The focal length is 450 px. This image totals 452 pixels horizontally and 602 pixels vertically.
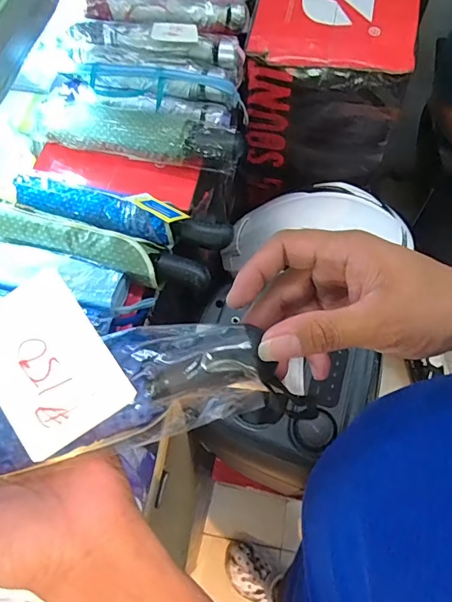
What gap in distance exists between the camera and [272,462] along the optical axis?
1.582 ft

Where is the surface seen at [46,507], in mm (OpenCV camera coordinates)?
(-95, 109, 236)

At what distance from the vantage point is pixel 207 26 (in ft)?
2.236

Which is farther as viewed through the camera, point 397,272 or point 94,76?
point 94,76

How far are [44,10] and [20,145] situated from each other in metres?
0.201

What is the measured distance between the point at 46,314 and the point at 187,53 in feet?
1.656

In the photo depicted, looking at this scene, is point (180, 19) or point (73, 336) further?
point (180, 19)

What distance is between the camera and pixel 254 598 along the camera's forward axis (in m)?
1.153

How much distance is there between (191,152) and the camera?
1.906ft

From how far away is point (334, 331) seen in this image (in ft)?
0.780

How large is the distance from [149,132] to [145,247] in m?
0.156

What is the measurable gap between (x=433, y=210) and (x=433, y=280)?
846mm

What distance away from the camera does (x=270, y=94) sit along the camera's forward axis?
68.4cm

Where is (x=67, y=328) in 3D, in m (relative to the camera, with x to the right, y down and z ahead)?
(-0.085, 0.015, 0.240)

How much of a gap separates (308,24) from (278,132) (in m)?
0.159

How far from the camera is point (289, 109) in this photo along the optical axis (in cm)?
69.9

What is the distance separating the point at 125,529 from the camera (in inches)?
9.50

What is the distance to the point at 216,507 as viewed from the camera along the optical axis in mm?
1229

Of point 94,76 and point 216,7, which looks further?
point 216,7

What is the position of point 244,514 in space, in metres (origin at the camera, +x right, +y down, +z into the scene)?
(0.052, 0.586, 1.224)

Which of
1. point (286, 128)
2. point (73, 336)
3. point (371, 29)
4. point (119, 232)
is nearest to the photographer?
point (73, 336)

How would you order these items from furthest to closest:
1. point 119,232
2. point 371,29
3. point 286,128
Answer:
1. point 286,128
2. point 371,29
3. point 119,232

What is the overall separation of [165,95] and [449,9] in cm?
92.6
